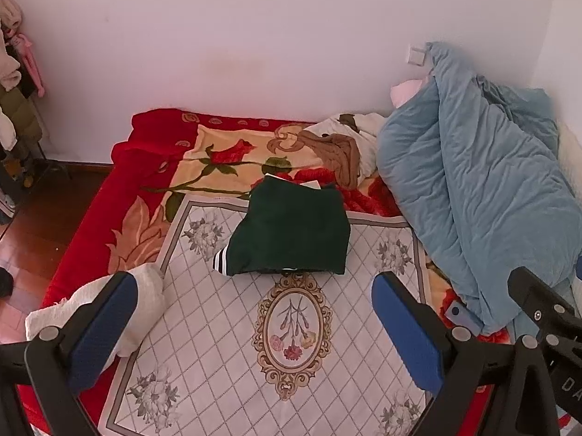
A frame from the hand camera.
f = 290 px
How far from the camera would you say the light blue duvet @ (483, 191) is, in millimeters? About 627 millimeters
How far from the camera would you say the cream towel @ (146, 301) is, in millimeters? About 577 millimeters
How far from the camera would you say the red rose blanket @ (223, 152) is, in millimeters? About 1035 millimeters
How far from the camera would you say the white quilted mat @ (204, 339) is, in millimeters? About 609 millimeters
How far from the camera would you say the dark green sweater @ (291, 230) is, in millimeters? About 680 millimeters
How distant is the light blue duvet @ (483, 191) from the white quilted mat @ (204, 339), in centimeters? About 86.5 centimeters
